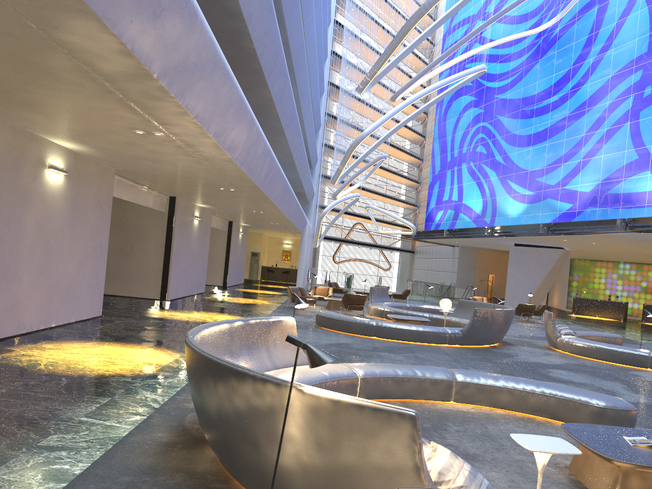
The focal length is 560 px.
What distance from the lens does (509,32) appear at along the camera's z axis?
116 feet

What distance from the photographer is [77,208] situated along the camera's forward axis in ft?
37.4

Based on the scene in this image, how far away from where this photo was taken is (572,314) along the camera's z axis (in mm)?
35472

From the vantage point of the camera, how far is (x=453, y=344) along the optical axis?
44.6 ft

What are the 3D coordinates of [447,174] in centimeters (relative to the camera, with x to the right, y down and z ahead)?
(892, -655, 4152)

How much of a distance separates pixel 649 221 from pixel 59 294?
2118 cm

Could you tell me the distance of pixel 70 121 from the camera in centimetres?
831

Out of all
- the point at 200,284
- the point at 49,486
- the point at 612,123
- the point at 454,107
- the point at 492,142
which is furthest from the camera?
the point at 454,107

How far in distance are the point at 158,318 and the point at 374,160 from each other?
2113 centimetres

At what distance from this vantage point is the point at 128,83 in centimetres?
606

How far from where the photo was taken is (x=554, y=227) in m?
27.5

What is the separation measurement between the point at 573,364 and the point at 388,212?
2961 centimetres

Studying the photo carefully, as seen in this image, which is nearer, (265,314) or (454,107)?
(265,314)

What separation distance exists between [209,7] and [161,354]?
7.19 m

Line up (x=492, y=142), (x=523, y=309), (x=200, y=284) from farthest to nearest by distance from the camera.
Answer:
(x=492, y=142)
(x=523, y=309)
(x=200, y=284)

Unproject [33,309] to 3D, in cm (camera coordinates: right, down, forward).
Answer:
(-521, 81, 1005)

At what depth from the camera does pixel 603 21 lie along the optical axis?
27.7m

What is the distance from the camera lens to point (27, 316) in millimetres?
9878

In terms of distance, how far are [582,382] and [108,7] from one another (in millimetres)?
9573

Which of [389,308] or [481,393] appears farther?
[389,308]

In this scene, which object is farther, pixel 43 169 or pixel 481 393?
pixel 43 169

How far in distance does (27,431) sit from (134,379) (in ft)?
7.49

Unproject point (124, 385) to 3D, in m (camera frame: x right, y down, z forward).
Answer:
(-2.48, 1.50, 6.94)
